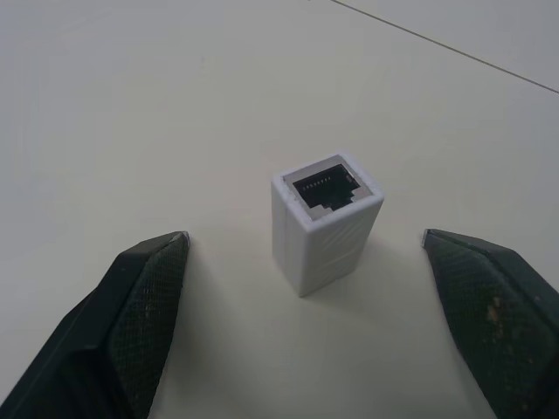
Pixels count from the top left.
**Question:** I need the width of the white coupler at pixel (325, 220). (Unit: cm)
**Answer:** Roughly 3.1cm.

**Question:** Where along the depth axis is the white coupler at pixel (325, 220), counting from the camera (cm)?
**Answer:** Roughly 7.2cm.

